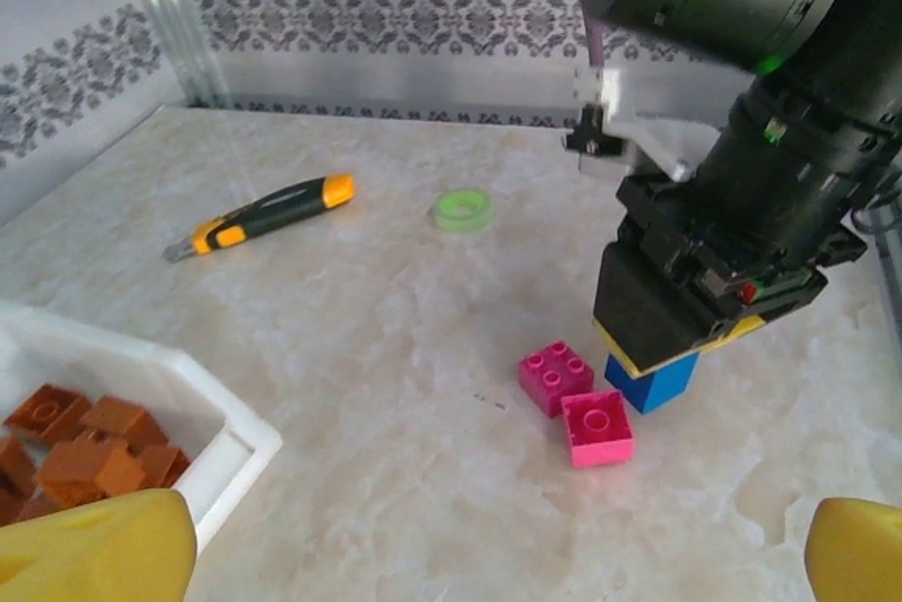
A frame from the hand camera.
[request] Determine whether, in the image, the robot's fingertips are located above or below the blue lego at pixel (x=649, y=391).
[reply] below
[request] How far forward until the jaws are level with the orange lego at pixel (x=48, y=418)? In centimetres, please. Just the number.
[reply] 21.1
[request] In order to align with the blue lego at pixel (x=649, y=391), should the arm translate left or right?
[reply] right
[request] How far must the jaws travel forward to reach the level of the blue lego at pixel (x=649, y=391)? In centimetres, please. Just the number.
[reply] 19.3
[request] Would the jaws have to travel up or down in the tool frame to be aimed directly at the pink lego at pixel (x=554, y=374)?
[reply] down
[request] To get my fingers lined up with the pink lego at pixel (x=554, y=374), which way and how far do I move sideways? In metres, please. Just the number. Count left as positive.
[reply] -0.031
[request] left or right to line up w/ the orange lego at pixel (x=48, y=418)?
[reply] left
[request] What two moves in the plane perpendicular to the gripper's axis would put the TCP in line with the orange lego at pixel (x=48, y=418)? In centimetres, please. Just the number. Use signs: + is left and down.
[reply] (25.4, 14.0)
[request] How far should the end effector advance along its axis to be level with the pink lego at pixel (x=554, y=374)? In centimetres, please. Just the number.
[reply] 22.0
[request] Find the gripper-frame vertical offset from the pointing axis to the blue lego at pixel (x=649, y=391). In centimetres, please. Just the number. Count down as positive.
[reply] 10.6
